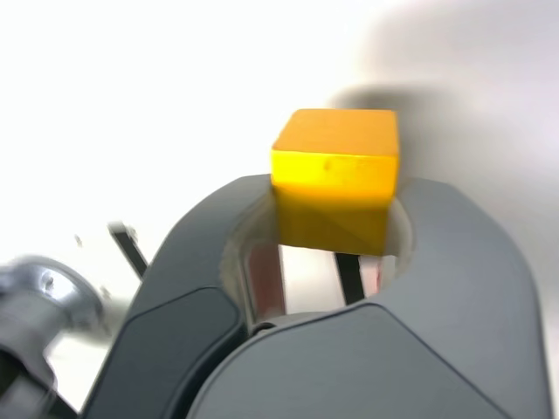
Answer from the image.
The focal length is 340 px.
(1) Checking: how far is point column 535, row 112 from point column 40, row 157? [mm] Reply in plain English.
Solution: approx 341 millimetres
(2) Compare the depth of point column 157, row 112 and point column 383, row 188; which is closer to the camera? Reply in plain English.
Solution: point column 383, row 188
(3) How far does point column 383, row 188 sit from point column 441, row 92? [mm] Reply in plain English.
Solution: It's about 120 millimetres.
(4) Point column 387, row 167 is how far from the camera? [mm] Reply in plain English.
Solution: Roughly 98 millimetres.
(5) whats closer to the camera point column 512, row 190 or point column 40, row 157
Reply in plain English.
Solution: Closer: point column 512, row 190
